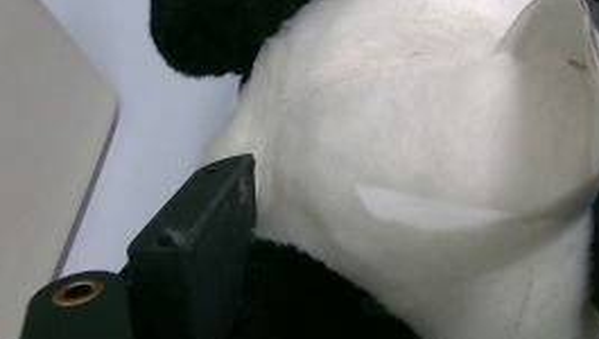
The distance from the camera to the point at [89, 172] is 0.346 m.
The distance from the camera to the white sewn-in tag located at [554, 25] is 0.073 m.
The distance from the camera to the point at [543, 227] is 0.083 m.
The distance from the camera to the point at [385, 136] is 0.087 m.
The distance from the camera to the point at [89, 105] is 0.341 m.
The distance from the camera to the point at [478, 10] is 0.087 m.
